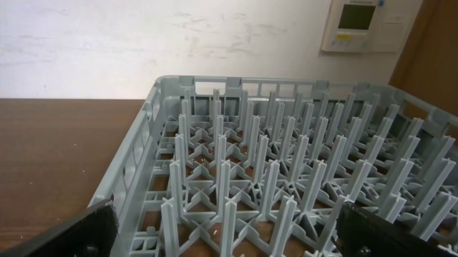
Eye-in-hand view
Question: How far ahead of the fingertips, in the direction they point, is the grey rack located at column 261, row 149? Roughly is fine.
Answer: About 19 centimeters

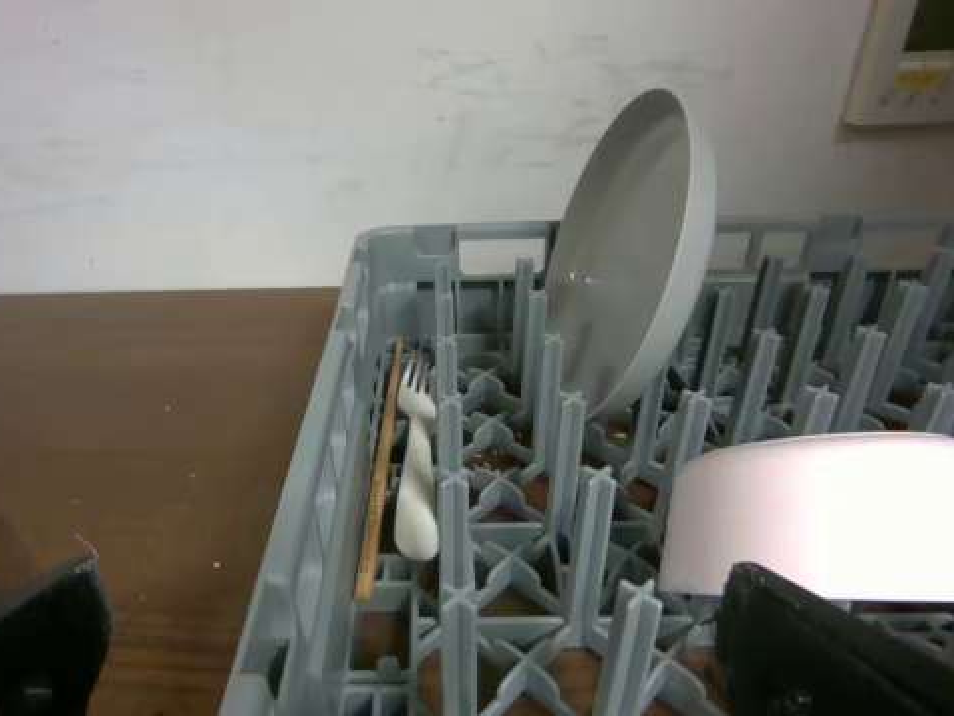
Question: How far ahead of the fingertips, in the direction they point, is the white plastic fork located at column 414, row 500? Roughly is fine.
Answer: About 20 centimeters

